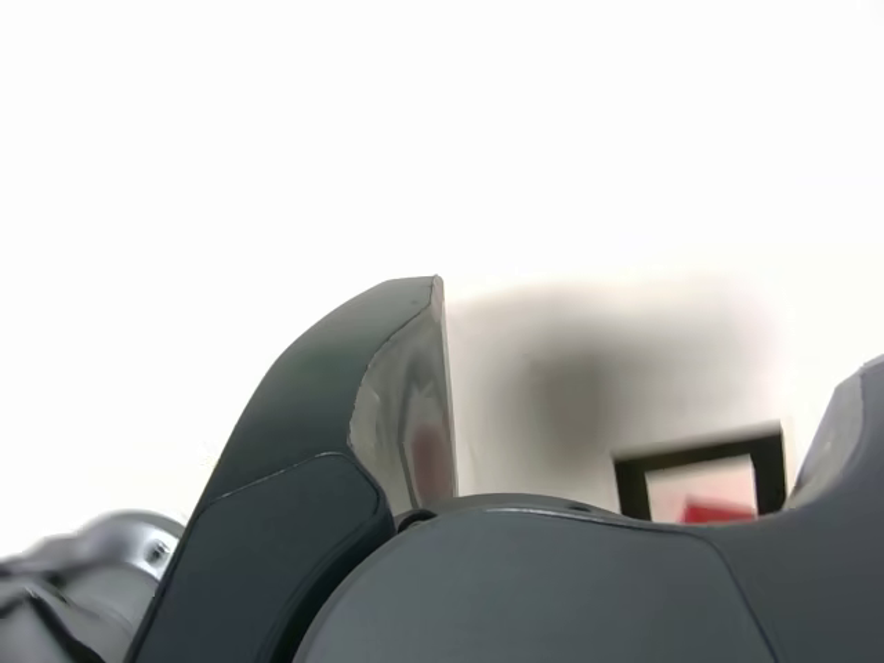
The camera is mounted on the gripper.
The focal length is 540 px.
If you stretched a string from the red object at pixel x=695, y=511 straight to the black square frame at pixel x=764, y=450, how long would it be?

5 cm.

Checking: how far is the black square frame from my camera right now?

31 cm.

